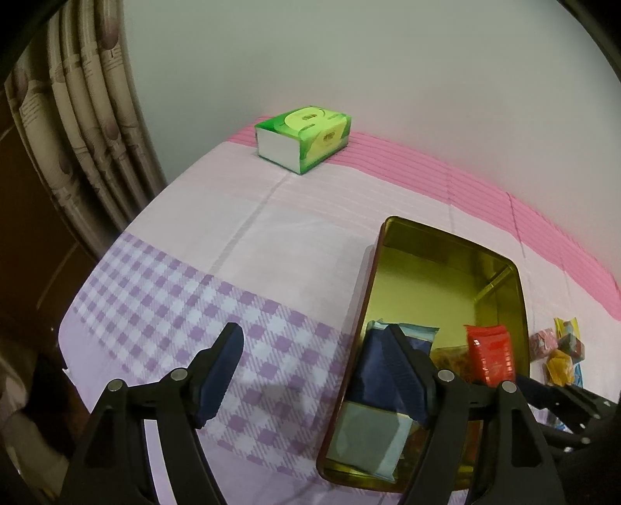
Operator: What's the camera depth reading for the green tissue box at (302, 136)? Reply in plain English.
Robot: That's 293 mm.
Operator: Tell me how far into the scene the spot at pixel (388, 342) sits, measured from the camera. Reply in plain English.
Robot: About 104 mm from the camera.
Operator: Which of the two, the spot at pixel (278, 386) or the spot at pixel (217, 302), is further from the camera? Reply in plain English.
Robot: The spot at pixel (217, 302), by depth.
